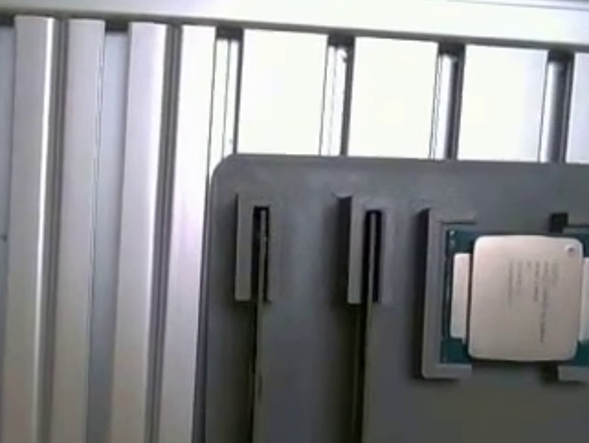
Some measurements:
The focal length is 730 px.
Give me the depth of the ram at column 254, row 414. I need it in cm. 24.3 cm.
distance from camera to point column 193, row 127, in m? 0.263 m.
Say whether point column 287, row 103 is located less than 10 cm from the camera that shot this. No.
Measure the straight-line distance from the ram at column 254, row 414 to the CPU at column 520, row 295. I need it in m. 0.098 m.
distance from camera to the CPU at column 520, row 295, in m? 0.246 m.
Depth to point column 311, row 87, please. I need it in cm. 26.8 cm.
